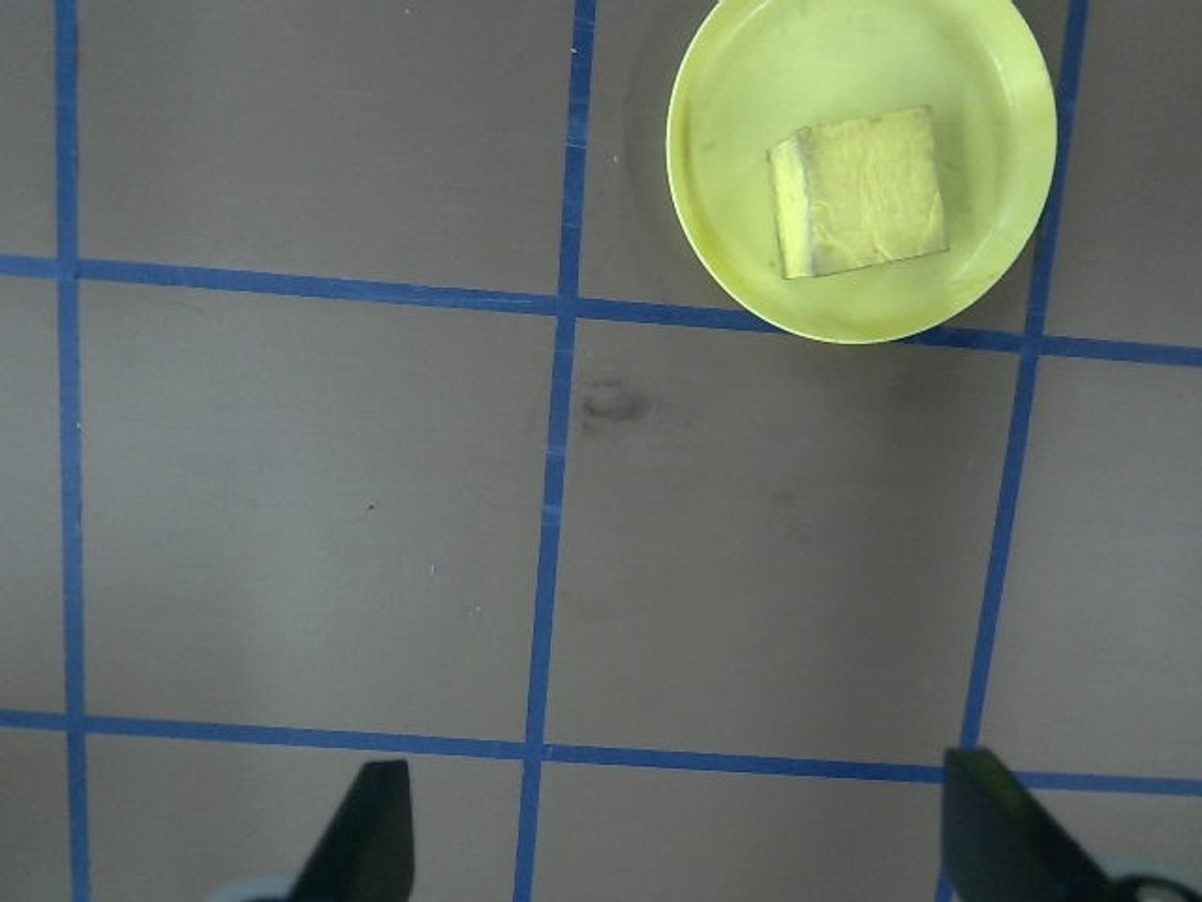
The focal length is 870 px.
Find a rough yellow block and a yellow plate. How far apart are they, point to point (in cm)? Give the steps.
Rough yellow block: at (853, 183), depth: about 36.5 cm
Yellow plate: at (774, 66), depth: about 41.2 cm
Gap across the image: about 7.4 cm
Depth gap = 41.2 - 36.5 = 4.7 cm
Straight-line distance = sqrt(gap across the image^2 + depth gap^2) = sqrt(7.4^2 + 4.7^2) = 8.8 cm
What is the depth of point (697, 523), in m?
0.45
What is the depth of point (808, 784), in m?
0.48
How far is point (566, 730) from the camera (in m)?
0.47
